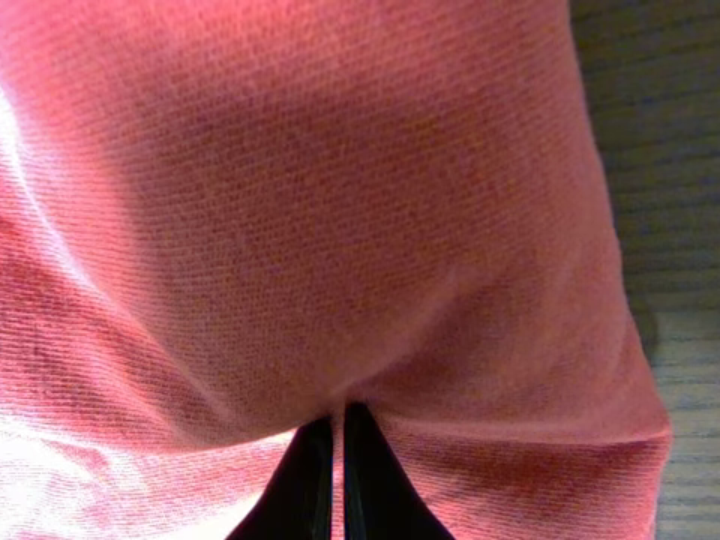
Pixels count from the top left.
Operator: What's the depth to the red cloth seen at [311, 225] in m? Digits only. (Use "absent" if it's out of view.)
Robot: 0.085
